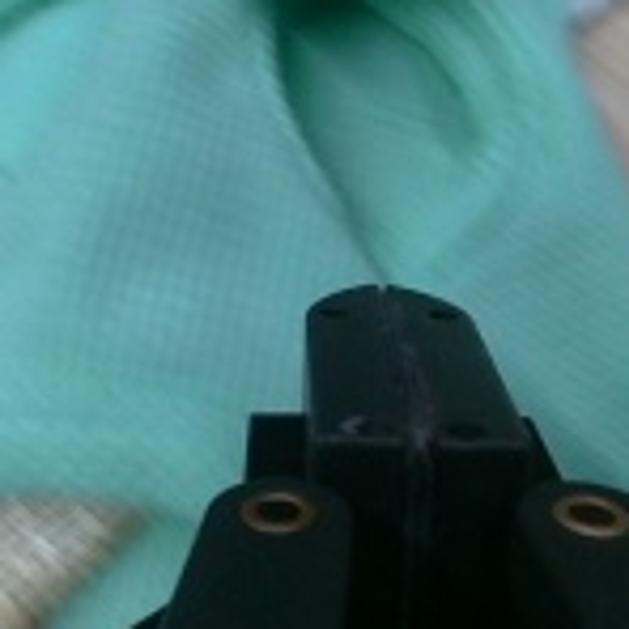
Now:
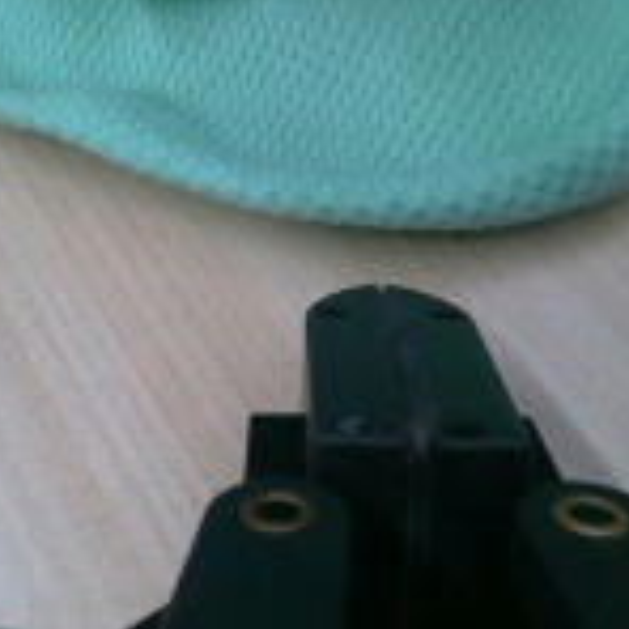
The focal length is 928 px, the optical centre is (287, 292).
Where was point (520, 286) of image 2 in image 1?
hidden
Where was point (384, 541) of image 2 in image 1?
on the gripper
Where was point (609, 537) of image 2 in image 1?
on the gripper
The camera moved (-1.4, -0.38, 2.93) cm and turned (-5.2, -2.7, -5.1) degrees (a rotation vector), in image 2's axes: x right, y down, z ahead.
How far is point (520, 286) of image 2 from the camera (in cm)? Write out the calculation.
Same point in image 1: hidden, so can't triangulate
Depth by eye ≈ 12.0 cm
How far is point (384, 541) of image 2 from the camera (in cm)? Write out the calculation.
Same point in image 1: it moves with the camera, so can't triangulate
Depth by eye ≈ 7.3 cm
